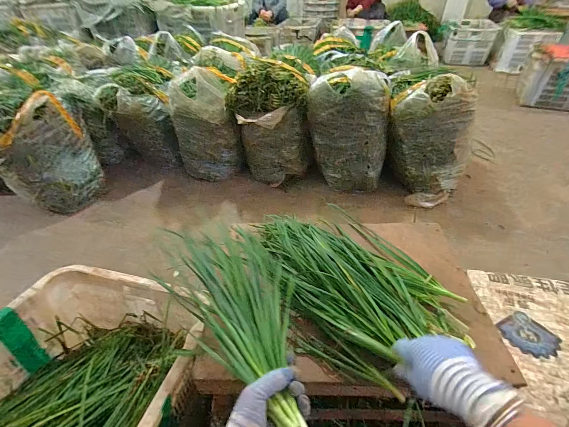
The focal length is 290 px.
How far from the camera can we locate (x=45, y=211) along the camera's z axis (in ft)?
4.882

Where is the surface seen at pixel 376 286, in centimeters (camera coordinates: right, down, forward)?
(18.7, 14.9, 58.3)

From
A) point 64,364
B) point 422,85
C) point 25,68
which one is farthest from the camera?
point 25,68

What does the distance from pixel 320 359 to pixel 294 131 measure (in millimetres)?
1235

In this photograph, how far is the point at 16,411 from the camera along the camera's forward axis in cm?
65.5

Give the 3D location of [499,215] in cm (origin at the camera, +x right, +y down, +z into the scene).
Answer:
(108.7, 1.2, 146.0)

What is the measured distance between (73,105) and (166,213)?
0.701 m

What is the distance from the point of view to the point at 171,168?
168.6cm

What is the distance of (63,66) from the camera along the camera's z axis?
1882mm

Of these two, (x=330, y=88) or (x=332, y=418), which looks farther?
(x=330, y=88)

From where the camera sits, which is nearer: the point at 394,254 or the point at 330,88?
the point at 394,254

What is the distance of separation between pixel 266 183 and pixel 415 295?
1166mm

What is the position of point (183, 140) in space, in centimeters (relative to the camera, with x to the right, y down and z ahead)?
(-56.9, -41.2, 161.7)

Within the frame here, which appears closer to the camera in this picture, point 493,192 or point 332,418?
point 332,418

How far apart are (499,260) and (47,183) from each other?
2208 millimetres

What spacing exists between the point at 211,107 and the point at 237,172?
38.0 centimetres

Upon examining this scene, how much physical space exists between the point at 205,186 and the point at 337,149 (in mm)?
795

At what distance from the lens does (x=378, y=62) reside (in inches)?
77.32

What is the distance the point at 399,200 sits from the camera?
1.532 m

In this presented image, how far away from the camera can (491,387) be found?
32.6 centimetres

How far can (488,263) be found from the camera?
4.258 feet

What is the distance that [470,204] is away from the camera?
63.36 inches

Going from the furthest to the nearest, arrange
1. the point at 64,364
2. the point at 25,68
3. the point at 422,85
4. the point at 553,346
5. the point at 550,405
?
1. the point at 25,68
2. the point at 422,85
3. the point at 64,364
4. the point at 553,346
5. the point at 550,405
